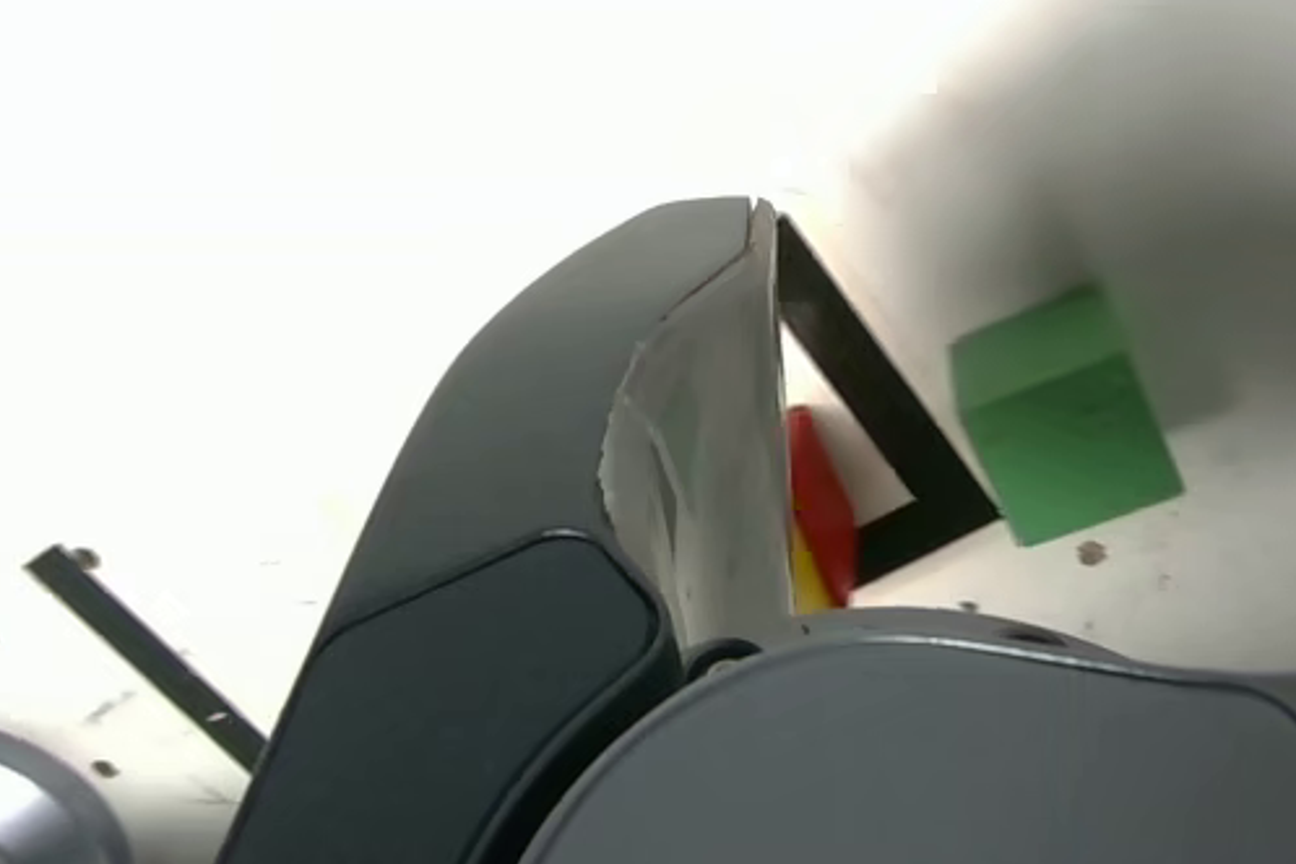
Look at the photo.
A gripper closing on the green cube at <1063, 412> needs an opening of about 0.038 m.
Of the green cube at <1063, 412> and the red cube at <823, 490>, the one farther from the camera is the red cube.
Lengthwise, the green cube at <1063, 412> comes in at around 0.054 m.
